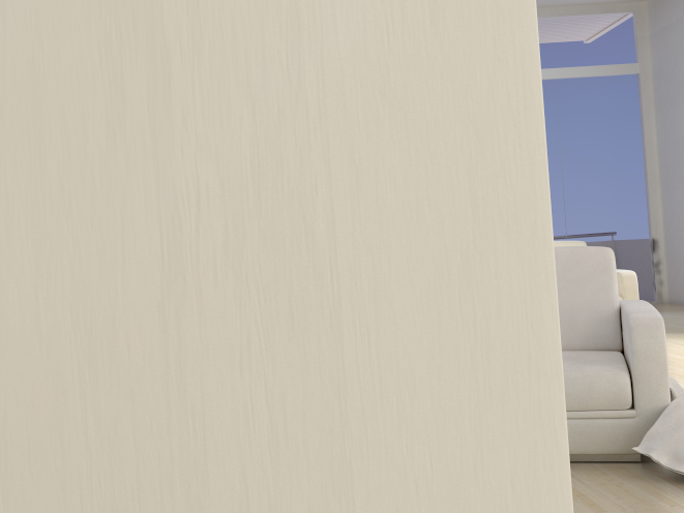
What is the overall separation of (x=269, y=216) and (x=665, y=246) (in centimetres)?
1103

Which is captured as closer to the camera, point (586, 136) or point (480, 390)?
point (480, 390)

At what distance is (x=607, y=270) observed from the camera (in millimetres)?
4282

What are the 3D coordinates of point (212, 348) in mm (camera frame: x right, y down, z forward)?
(-93, 66, 657)

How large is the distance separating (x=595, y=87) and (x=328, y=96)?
10.9m

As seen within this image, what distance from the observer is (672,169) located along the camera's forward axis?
10.7m

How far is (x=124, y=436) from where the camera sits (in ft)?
2.13

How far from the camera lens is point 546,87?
1094 centimetres

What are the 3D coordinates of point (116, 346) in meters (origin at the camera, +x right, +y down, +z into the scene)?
(-0.16, 0.06, 0.65)

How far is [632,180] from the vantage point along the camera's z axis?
1104cm

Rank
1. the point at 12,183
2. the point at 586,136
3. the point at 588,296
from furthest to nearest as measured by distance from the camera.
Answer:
the point at 586,136 > the point at 588,296 > the point at 12,183

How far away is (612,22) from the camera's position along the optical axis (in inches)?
456

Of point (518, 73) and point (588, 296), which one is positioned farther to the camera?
point (588, 296)

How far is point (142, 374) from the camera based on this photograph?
65 centimetres

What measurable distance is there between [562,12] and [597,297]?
7.49 meters

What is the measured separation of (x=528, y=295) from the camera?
0.68 meters

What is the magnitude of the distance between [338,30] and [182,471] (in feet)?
1.11

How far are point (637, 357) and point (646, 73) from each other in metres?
8.18

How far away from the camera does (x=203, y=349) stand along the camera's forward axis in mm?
656

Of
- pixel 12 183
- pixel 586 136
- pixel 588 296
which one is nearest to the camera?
pixel 12 183

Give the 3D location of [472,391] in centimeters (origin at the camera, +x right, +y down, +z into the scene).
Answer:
(9, 10, 68)

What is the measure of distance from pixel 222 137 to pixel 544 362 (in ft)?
0.94
